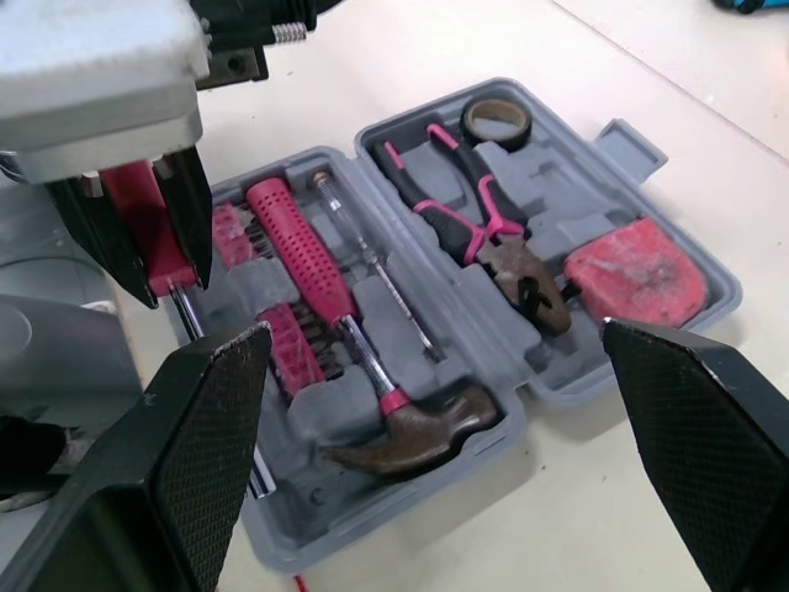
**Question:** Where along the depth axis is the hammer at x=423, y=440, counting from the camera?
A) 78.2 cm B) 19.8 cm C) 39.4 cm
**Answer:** B

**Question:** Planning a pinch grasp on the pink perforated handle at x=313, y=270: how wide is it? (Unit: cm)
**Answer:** 2.1 cm

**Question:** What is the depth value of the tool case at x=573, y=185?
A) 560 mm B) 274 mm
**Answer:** B

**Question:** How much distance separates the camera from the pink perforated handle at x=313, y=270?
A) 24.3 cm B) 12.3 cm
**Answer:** A

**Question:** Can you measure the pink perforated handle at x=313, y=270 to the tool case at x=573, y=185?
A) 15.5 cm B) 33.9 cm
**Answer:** A

